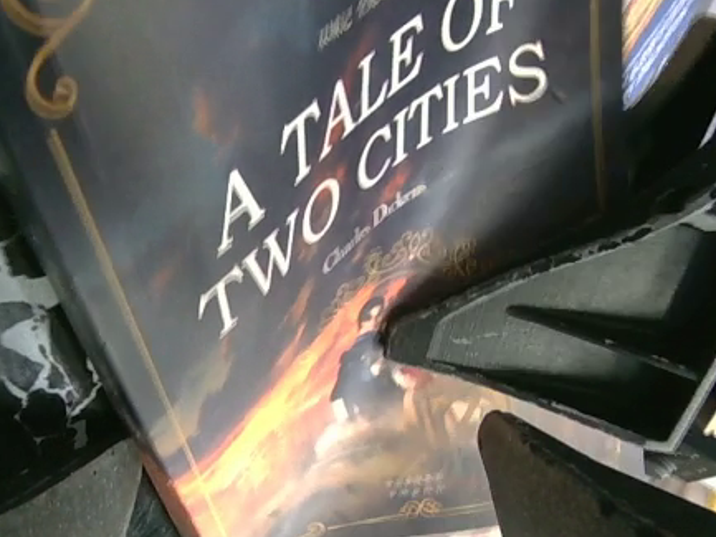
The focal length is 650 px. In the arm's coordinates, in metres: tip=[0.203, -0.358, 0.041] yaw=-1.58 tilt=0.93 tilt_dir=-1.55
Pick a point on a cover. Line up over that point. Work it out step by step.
Cover: pixel (265, 137)
Where the gripper would land: (263, 391)
Gap right in the picture ≈ 0.003 m
Gap up in the picture ≈ 0.067 m
Picture right, in the arm's axes = (cos(yaw), sin(yaw)) = (cos(-1.58), sin(-1.58)) = (-0.009, -1.000)
Picture up, in the arm's axes = (-sin(yaw), cos(yaw)) = (1.000, -0.009)
Move = gap right × picture right + gap up × picture up = 0.003 × (-0.009, -1.000) + 0.067 × (1.000, -0.009) = (0.067, -0.004) m
Goal = tip + move = (0.203, -0.358) + (0.067, -0.004) = (0.270, -0.362) m
Distance to move = √(0.067² + (-0.004)²) = 0.067 m
Lined up already (within 0.02 m)? 0.067 ≥ 0.02, so no
